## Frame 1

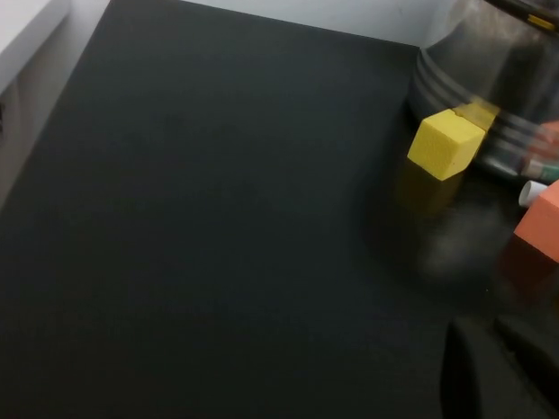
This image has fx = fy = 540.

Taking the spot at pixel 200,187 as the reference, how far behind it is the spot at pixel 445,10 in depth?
I'd say 94 mm.
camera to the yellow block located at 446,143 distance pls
The yellow block located at 446,143 sits about 423 mm away.
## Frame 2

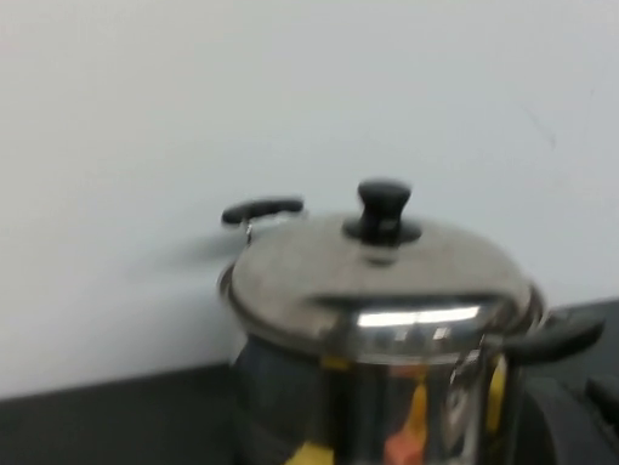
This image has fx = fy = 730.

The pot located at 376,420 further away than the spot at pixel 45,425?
nope
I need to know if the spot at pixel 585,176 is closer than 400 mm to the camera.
nope
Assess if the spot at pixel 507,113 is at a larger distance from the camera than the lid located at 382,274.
yep
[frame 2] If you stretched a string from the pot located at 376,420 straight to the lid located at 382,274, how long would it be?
I get 93 mm.
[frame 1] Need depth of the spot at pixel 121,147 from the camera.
The camera is 386 mm from the spot at pixel 121,147.
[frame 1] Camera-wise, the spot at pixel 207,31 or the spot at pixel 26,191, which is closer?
Looks like the spot at pixel 26,191.
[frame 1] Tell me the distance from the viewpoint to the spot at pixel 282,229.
Somewhere near 351 mm.
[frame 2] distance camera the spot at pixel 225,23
Somewhere near 595 mm.
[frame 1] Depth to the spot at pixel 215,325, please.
About 281 mm.
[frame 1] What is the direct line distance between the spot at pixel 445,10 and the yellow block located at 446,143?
It comes to 123 mm.
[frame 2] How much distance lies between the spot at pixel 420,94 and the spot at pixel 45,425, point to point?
Close to 442 mm.
